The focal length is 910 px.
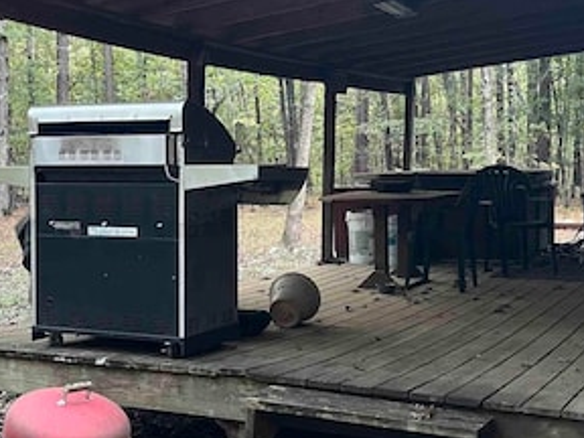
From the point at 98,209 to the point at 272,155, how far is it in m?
23.1

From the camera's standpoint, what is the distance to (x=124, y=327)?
407 centimetres

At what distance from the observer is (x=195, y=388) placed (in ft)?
12.6

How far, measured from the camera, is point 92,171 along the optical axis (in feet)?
13.2

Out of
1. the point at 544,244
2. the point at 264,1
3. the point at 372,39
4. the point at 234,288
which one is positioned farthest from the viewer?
the point at 544,244

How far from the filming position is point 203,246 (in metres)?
4.04

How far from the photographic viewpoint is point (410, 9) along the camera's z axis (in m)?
5.48

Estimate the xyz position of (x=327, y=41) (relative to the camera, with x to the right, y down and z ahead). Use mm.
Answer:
(260, -1317, 6730)

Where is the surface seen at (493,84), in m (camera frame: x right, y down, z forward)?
(3.28, -2.20, 14.87)

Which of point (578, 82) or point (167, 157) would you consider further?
point (578, 82)

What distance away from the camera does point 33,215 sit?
4.16 meters

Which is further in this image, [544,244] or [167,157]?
[544,244]

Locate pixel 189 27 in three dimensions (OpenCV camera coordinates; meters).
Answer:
(-0.68, -1.26, 5.96)

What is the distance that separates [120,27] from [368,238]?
3.15 m

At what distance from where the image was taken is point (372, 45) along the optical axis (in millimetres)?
6992

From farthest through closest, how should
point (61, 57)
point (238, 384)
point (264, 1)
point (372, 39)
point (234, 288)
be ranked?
point (61, 57) → point (372, 39) → point (264, 1) → point (234, 288) → point (238, 384)

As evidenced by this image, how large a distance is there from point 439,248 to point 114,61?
42.2ft

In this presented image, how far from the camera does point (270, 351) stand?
13.8 feet

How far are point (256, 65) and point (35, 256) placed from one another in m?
3.42

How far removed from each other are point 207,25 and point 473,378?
325 centimetres

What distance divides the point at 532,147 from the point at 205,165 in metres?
17.6

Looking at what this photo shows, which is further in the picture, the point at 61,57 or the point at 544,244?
the point at 61,57

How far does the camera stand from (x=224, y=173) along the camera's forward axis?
3835 mm
